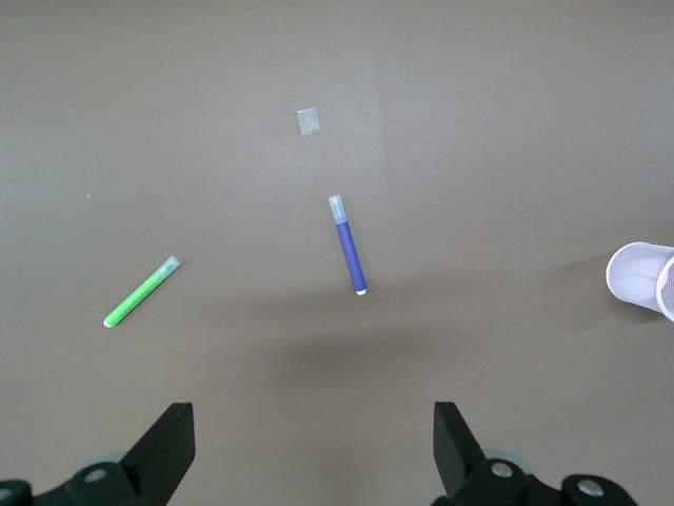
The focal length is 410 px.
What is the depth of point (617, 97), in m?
0.51
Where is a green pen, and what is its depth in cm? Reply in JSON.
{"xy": [141, 291], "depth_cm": 53.7}
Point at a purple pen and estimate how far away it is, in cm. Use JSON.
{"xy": [350, 245], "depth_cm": 52.1}
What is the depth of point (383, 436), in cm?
56.7
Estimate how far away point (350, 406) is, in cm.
56.2
